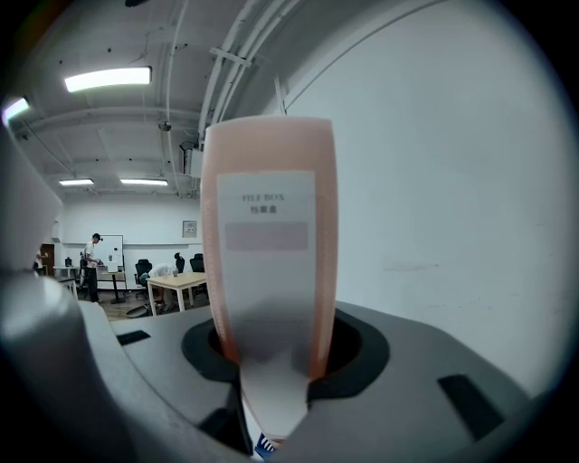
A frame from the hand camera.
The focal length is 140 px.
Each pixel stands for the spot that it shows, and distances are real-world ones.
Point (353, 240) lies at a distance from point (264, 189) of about 0.52 metres.
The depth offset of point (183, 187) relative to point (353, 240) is 3.28 metres.
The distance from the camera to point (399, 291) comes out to 0.34 metres.
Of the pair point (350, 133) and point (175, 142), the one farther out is point (175, 142).
